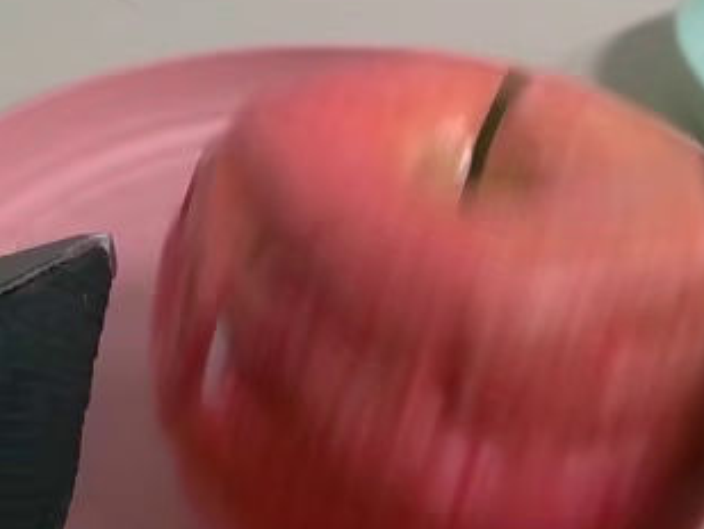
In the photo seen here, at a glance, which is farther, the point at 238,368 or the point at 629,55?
the point at 629,55

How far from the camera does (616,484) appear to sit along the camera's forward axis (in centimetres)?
8.6

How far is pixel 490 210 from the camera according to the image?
0.097 m

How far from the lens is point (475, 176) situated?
10.2 centimetres

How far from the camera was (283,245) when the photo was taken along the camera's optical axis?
3.78 inches

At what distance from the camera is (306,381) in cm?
9.0

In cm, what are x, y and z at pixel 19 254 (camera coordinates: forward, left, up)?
(8.7, 3.2, 0.1)

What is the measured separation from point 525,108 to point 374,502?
0.055 meters

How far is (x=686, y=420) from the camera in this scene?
0.295 feet

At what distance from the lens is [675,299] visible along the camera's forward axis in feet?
0.300

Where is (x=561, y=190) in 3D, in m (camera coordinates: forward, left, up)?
(0.100, -0.024, 0.008)

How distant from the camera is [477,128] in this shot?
11.0cm

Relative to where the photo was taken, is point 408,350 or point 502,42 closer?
point 408,350

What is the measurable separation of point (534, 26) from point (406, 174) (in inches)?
8.37

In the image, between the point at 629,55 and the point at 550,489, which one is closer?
the point at 550,489

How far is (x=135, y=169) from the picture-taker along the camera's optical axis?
0.662ft

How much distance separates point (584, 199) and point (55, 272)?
0.056m

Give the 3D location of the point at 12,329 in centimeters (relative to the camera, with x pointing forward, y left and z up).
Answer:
(7.6, 2.9, -0.5)

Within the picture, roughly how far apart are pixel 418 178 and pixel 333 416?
28mm

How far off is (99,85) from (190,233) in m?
0.104
